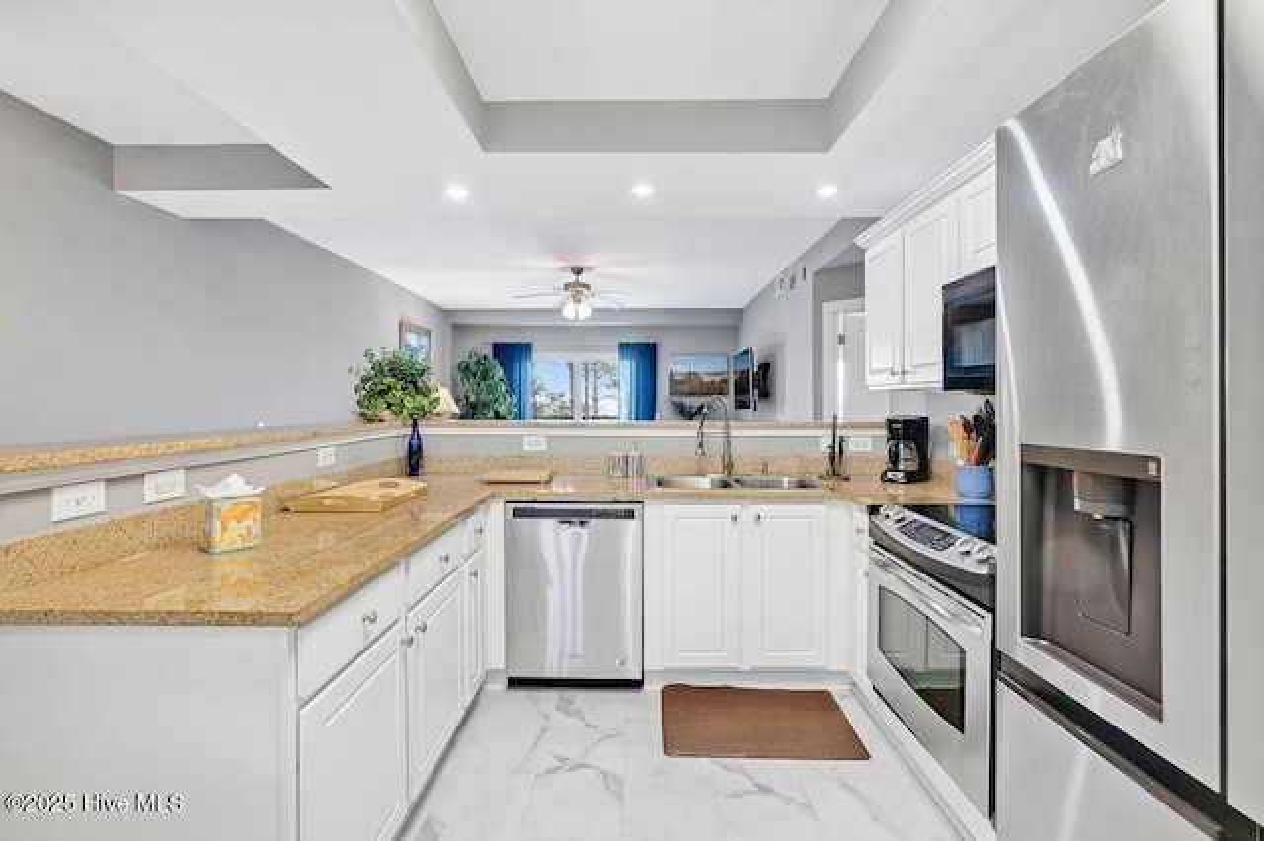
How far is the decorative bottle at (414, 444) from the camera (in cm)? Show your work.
Endpoints: (414, 418), (414, 477)
Actual size ~ 30.6 cm
Apparent size = 477 - 418 = 59 px
Focal length ~ 620 px
Depth = focal length * actual size / apparent size = 620 * 30.6 / 59 = 321.6 cm
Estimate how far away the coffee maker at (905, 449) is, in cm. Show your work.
Endpoints: (905, 414), (905, 483)
Actual size ~ 33.5 cm
Apparent size = 483 - 414 = 69 px
Depth = focal length * actual size / apparent size = 620 * 33.5 / 69 = 301.0 cm
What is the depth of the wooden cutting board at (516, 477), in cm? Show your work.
Endpoints: (480, 476), (552, 476)
Actual size ~ 35.4 cm
Apparent size = 552 - 480 = 72 px
Depth = focal length * actual size / apparent size = 620 * 35.4 / 72 = 304.8 cm
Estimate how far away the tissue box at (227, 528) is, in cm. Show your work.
Endpoints: (199, 524), (262, 524)
Actual size ~ 16.4 cm
Apparent size = 262 - 199 = 63 px
Depth = focal length * actual size / apparent size = 620 * 16.4 / 63 = 161.4 cm
